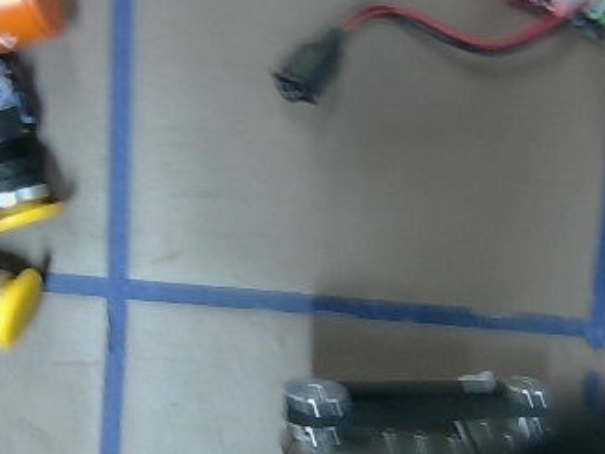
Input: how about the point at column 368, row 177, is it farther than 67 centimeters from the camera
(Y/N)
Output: N
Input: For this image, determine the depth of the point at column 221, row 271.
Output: 42.2 centimeters
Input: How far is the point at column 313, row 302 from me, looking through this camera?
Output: 42.4 centimeters
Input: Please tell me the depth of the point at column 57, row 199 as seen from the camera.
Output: 41.6 centimeters
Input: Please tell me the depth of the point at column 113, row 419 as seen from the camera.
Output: 43.4 centimeters
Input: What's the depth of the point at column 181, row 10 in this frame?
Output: 40.2 centimeters
